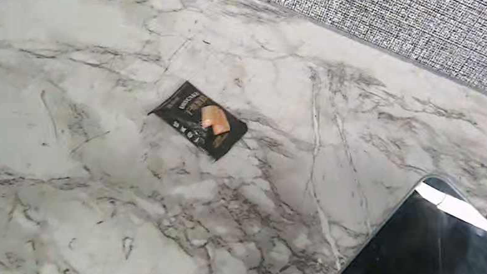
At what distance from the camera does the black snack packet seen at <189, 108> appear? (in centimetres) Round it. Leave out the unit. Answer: 39
